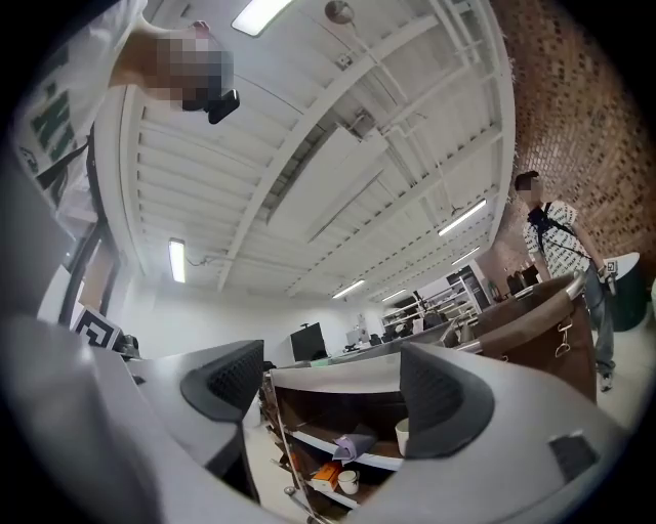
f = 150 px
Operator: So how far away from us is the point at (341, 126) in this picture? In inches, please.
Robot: 42.2
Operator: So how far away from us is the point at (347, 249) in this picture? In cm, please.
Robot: 304.8
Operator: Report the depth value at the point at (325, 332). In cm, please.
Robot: 464.8
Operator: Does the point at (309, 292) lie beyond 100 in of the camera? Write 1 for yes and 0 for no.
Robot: 1
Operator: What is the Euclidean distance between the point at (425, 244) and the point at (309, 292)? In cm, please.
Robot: 367.8
